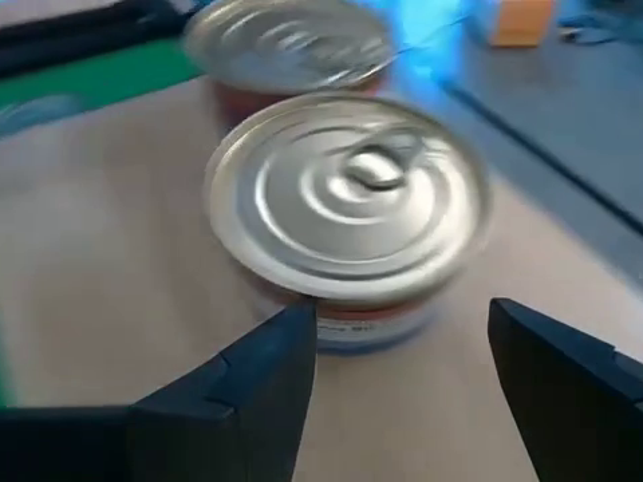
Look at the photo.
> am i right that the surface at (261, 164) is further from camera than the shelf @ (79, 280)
no
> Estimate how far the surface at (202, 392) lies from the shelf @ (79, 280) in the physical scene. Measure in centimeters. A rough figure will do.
12
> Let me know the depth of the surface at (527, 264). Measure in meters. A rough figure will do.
0.16
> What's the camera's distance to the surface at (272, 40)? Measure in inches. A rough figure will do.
7
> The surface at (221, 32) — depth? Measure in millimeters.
181
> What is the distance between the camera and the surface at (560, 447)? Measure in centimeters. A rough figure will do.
7
